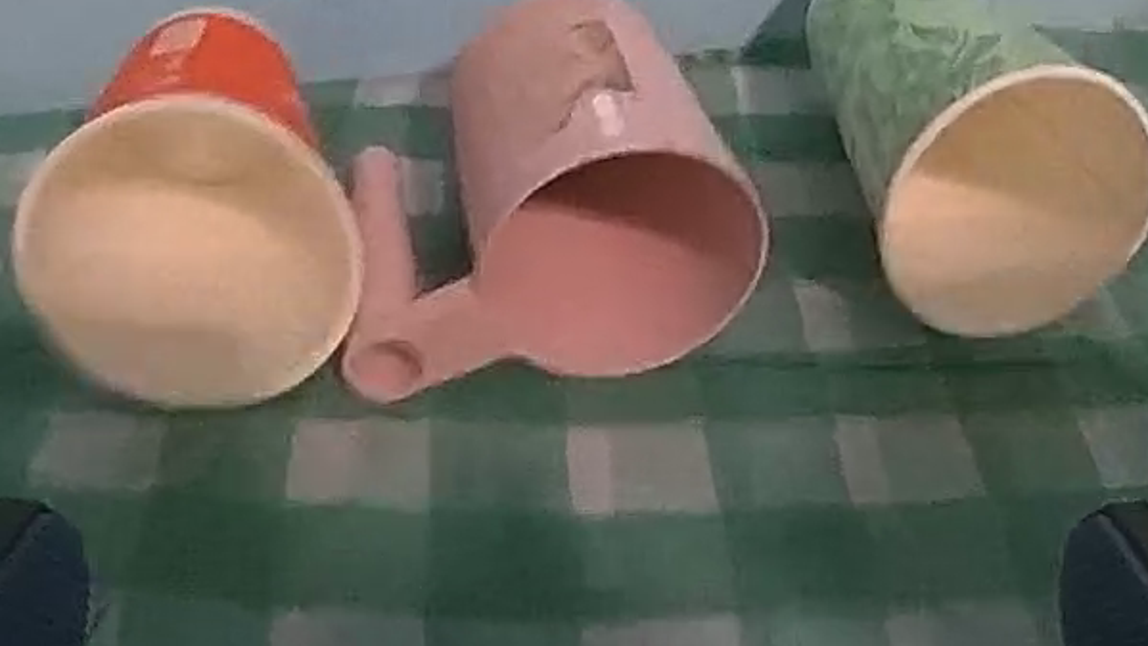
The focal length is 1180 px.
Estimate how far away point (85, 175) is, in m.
0.28
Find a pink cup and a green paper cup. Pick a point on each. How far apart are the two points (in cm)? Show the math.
Pink cup: pixel (612, 215), depth ≈ 32.8 cm
Green paper cup: pixel (1007, 163), depth ≈ 33.2 cm
Offset across the image ≈ 11.8 cm
Depth offset = 33.2 - 32.8 = 0.4 cm
Total distance = √(offset across the image² + depth offset²) = √(11.8² + 0.4²) = 11.8 cm
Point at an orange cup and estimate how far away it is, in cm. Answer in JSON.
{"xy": [186, 242], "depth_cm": 32.9}
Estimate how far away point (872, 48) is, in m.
0.35
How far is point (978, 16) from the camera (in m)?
0.34
